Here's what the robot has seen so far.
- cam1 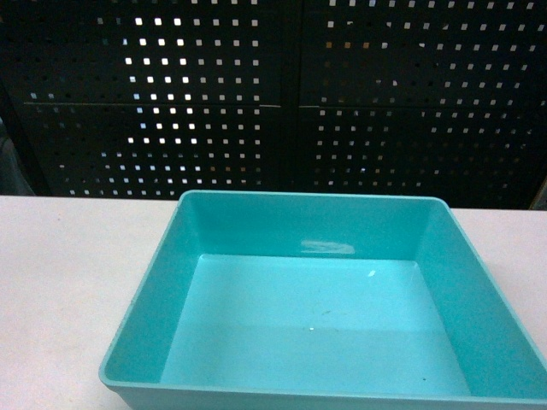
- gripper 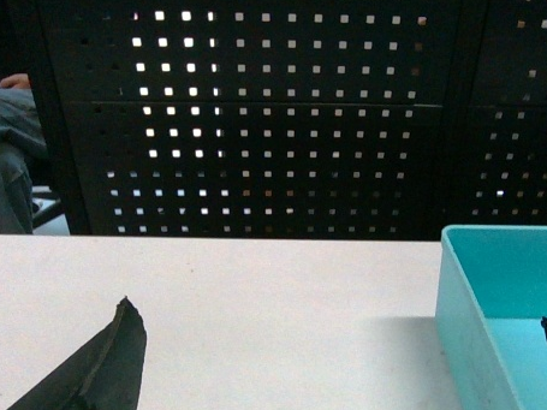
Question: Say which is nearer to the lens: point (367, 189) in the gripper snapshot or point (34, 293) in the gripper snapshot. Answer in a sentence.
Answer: Point (34, 293) in the gripper snapshot is nearer the lens.

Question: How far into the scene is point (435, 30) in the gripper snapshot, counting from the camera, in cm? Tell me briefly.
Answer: Depth: 67.6 centimetres.

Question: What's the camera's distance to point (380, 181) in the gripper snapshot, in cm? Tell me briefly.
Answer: Maybe 79.8 centimetres.

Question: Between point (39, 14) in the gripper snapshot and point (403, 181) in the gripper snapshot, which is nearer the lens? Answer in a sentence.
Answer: Point (39, 14) in the gripper snapshot is closest.

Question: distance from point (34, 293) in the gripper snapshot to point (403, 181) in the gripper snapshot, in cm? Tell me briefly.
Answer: approx 55.7 centimetres

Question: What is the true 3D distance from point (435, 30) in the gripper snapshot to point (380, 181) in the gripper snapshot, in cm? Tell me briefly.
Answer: Roughly 24.5 centimetres.

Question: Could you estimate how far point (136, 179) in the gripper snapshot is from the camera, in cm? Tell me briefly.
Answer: Estimated at 79.6 centimetres.

